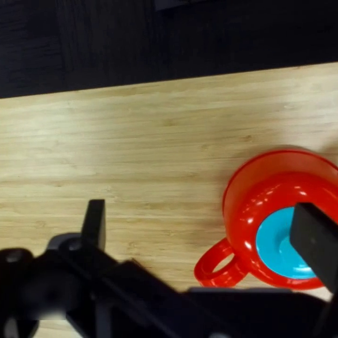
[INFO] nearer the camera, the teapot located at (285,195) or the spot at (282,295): spot at (282,295)
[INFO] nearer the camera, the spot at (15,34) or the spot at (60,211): spot at (60,211)
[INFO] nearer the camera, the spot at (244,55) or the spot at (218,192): spot at (218,192)
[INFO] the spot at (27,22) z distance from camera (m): 1.388
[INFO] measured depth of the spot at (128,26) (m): 1.315
